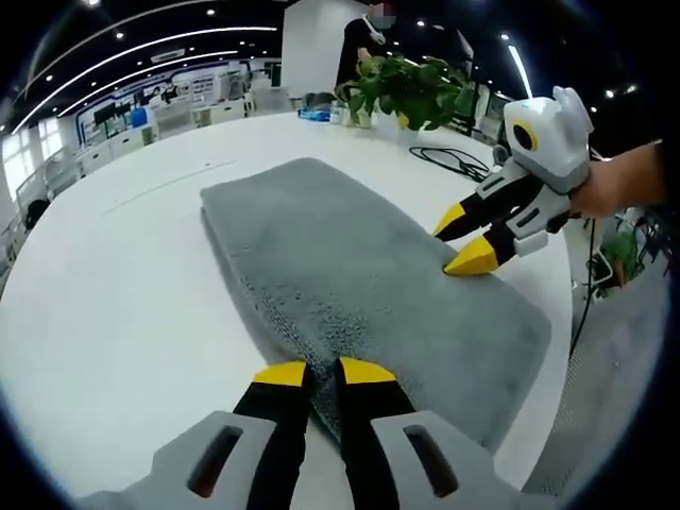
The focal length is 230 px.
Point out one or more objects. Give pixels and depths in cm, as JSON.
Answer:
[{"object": "grey towel", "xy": [361, 276], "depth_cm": 15.7}]

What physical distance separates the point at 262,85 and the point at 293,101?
0.68 m

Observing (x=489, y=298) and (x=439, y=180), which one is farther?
(x=439, y=180)

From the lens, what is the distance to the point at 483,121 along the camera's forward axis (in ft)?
14.29

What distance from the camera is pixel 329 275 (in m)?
0.15

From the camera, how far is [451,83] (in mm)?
445

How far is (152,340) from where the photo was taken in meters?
0.12

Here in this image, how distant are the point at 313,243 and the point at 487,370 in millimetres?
158

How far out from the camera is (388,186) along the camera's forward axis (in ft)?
1.08

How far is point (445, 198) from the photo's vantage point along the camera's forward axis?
32.9 centimetres

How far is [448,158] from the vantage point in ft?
1.77

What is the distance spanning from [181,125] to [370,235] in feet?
8.67

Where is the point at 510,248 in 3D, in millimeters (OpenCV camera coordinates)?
(138, -9, 137)

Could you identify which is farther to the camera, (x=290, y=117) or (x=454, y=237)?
(x=290, y=117)

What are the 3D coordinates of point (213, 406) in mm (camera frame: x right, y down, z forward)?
(-73, 88, 99)

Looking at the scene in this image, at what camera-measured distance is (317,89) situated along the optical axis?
243.0 centimetres

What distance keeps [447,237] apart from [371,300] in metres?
0.12

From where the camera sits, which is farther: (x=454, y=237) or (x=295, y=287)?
(x=454, y=237)
